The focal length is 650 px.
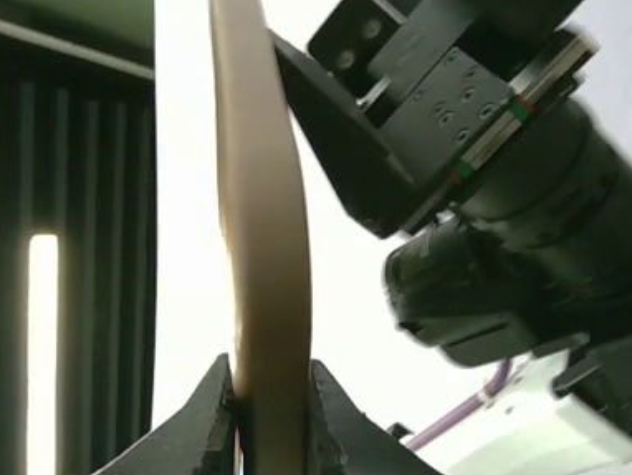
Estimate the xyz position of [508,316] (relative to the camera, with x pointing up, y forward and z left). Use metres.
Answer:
(-0.036, 0.297, -0.087)

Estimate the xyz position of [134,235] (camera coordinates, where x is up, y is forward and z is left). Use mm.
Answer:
(6, 2857, 808)

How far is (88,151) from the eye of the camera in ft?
8.588

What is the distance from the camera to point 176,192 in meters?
1.004

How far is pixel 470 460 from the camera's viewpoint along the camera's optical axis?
0.359 meters

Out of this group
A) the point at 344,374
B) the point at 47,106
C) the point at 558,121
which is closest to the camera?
the point at 558,121

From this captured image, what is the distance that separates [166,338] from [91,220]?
177.1 cm

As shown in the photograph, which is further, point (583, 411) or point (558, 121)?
point (583, 411)

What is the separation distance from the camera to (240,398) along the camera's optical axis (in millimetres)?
111

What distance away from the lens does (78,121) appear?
2552 mm

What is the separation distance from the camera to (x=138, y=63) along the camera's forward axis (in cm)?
265.3

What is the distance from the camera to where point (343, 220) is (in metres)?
0.885

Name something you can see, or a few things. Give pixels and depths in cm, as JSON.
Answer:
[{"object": "lid", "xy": [255, 128], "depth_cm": 11.3}]

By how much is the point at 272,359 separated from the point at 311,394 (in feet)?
0.043

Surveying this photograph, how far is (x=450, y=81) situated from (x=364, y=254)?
2.194 ft

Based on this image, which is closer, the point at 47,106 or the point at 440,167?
the point at 440,167

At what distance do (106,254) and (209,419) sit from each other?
2.762m

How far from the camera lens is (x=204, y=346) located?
3.280 ft
